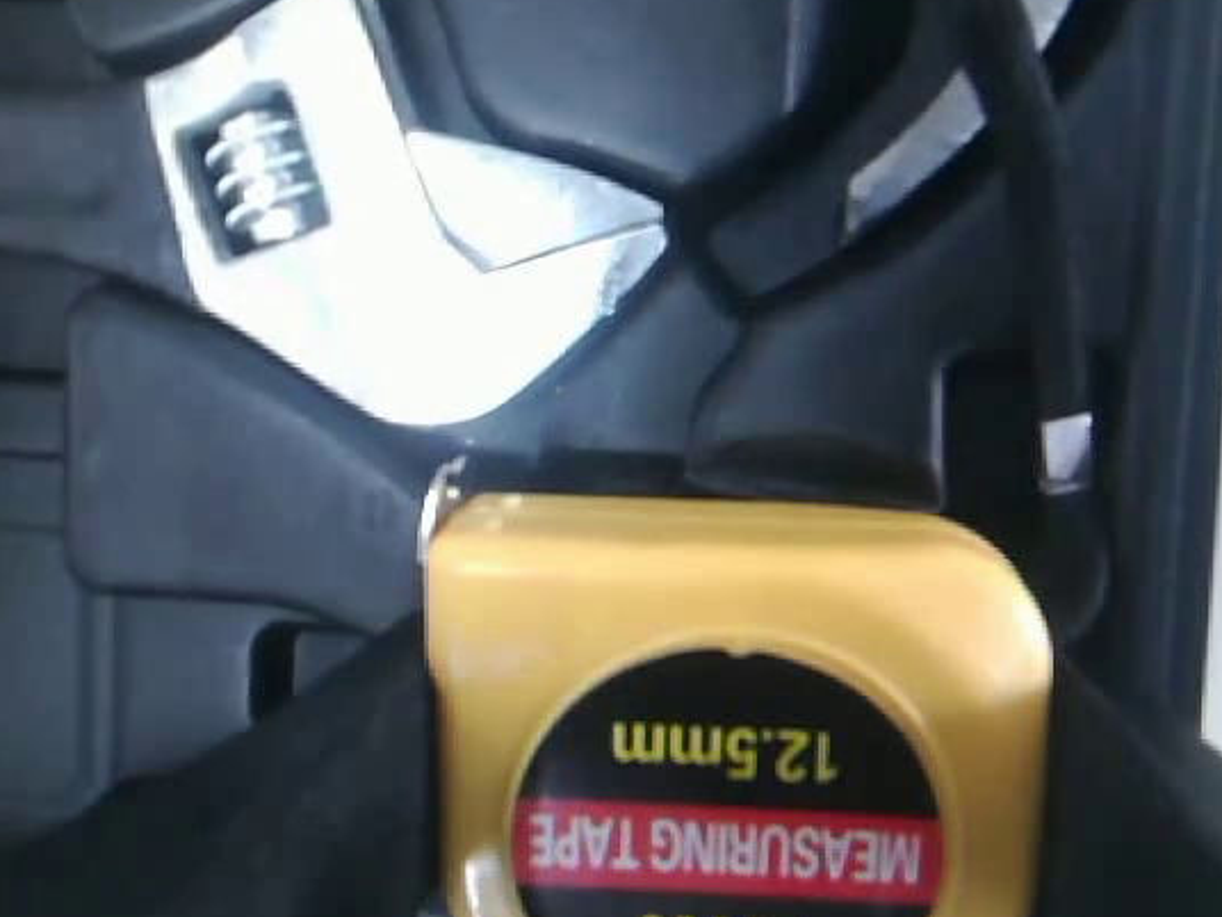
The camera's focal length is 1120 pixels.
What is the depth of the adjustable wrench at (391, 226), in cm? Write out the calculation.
Physical size ≈ 4.9 cm
Edges: (178, 64), (561, 355)
Size in pixels = √((561 − 178)² + (355 − 64)²) = 481 px
Depth = focal length × physical size / size in pixels = 1120 × 4.9 / 481 = 11.4 cm
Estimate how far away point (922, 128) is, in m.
0.107
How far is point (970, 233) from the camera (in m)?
0.110
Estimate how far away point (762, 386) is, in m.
0.115
